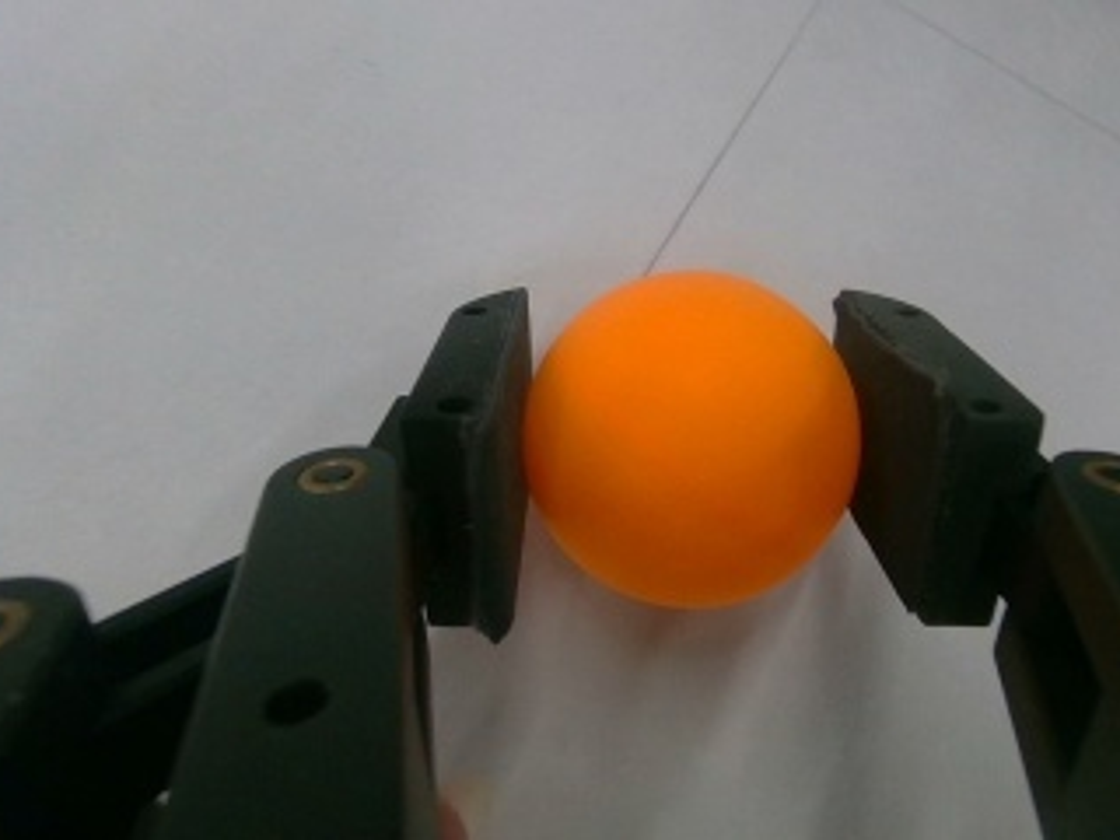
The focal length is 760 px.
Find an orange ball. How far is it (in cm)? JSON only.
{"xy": [691, 439], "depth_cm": 6.9}
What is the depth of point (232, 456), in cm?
10.3
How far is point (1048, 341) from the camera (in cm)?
13.3
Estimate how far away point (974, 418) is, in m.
0.068
